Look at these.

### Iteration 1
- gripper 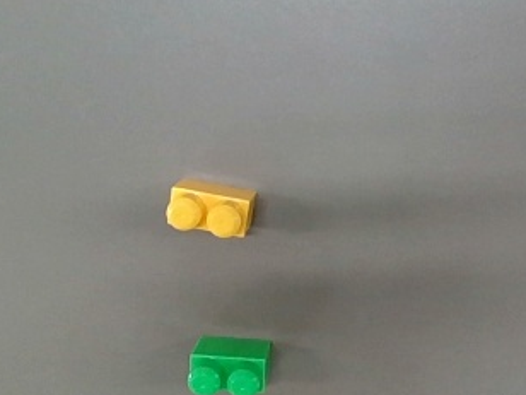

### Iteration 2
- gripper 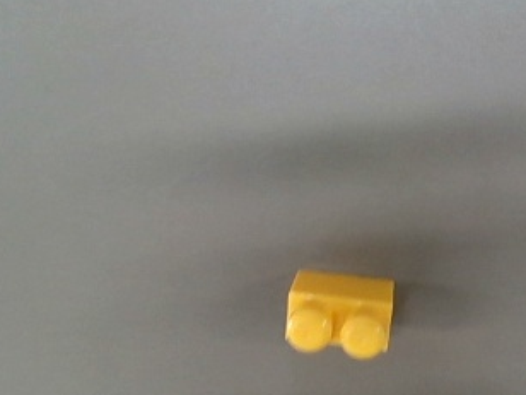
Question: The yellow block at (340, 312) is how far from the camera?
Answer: Approx. 0.39 m

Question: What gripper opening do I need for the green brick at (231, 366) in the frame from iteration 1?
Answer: Approx. 0.06 m

